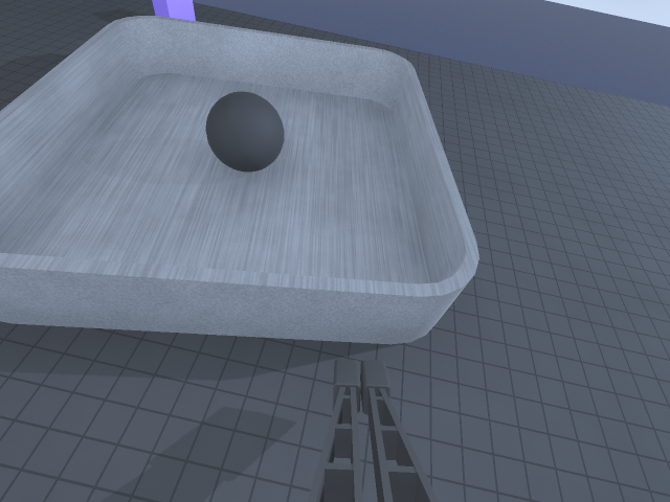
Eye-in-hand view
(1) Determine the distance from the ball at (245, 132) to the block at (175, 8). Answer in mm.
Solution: 302 millimeters.
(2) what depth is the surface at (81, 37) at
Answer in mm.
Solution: 383 millimeters.
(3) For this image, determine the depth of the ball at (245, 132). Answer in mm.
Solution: 227 millimeters.
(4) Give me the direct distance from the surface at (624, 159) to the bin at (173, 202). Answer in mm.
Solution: 460 millimeters.
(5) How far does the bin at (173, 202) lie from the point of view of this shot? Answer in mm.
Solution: 237 millimeters.
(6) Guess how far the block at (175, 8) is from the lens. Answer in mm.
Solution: 402 millimeters.
